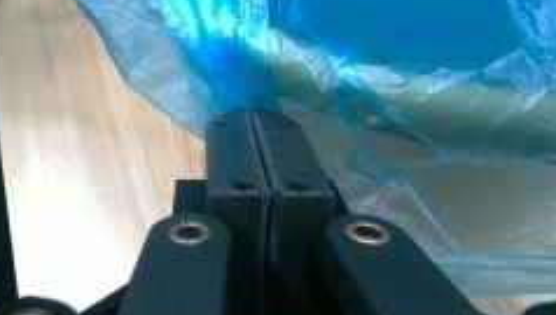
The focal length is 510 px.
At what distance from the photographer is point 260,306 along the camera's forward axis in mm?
86

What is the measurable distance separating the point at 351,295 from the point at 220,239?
0.061 feet

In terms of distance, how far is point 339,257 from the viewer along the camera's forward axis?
7.0 cm

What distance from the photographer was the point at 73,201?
296mm

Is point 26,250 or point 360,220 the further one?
point 26,250

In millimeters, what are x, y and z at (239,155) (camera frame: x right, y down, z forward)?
(-7, -1, 91)

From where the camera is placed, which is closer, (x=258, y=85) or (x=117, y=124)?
(x=258, y=85)

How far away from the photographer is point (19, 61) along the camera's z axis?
35.1 centimetres

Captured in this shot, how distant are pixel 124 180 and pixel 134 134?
3.3 centimetres

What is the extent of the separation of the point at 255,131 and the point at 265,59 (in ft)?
0.080

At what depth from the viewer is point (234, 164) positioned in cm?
8.8

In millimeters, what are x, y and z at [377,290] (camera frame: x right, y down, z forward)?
(12, 16, 64)

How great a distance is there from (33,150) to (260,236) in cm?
28.0

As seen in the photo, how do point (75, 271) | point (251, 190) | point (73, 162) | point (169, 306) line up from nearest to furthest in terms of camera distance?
point (169, 306) < point (251, 190) < point (75, 271) < point (73, 162)

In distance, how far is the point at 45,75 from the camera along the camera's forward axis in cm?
34.4

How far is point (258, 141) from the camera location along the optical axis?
99mm

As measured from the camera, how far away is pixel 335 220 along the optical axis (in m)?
0.078

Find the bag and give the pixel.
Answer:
[452,26]
